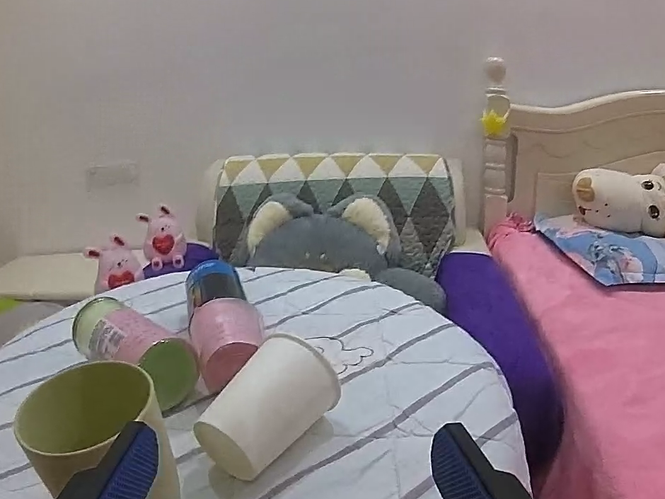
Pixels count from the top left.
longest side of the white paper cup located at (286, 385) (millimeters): 101
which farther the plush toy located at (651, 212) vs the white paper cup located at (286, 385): plush toy
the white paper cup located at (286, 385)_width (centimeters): 5.9
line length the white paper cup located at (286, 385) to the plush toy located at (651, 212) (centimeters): 116.0
